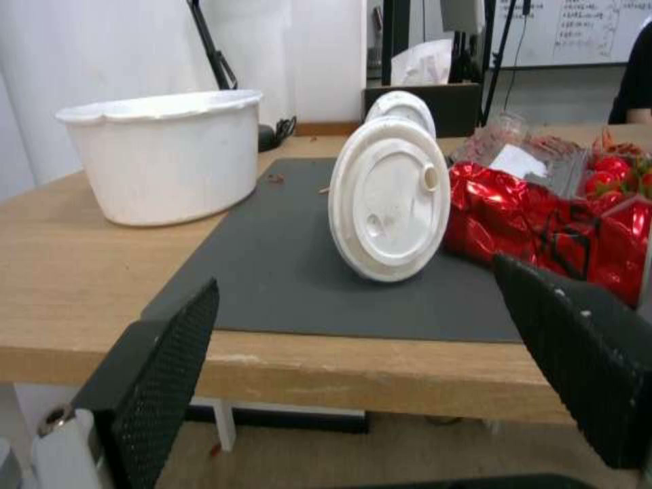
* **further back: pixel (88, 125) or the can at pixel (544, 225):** pixel (88, 125)
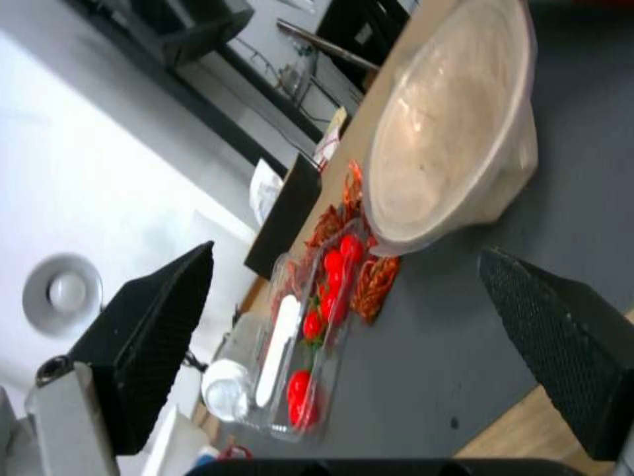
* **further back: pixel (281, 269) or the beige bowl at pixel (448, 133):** pixel (281, 269)
